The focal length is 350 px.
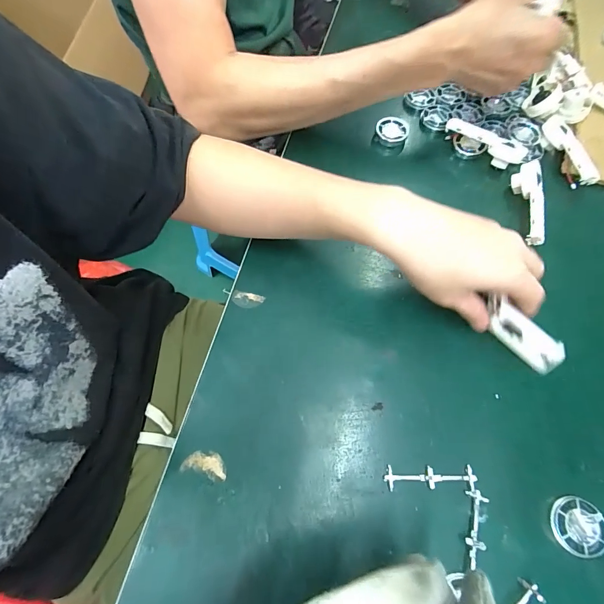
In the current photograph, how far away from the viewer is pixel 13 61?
7.72 inches

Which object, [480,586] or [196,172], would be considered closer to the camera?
[480,586]

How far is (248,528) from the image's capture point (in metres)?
0.270

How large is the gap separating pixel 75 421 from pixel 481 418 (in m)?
0.367

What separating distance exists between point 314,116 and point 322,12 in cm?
64.7

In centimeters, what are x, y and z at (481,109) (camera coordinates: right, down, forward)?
(22.1, -23.7, 43.5)

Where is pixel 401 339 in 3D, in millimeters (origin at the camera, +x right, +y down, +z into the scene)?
(92, 34, 326)

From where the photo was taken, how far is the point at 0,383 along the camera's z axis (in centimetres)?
26.9

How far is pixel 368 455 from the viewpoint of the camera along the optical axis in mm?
288

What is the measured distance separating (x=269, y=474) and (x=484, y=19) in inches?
17.44

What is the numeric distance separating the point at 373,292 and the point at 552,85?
322mm

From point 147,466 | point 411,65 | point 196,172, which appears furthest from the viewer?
point 147,466

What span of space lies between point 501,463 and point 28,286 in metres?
0.381

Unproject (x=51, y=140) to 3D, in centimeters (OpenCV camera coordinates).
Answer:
(-15.4, -9.9, 21.7)

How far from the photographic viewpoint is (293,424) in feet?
0.979

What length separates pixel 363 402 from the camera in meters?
0.305

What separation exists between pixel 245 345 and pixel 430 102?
14.83 inches

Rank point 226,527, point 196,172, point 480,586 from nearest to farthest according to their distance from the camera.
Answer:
point 480,586 → point 226,527 → point 196,172

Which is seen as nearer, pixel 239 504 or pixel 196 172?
pixel 239 504

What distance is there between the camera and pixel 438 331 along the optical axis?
32.7 cm

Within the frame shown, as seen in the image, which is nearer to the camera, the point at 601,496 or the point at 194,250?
the point at 601,496

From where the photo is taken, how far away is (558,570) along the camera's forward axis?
25.9cm

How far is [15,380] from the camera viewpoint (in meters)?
0.281
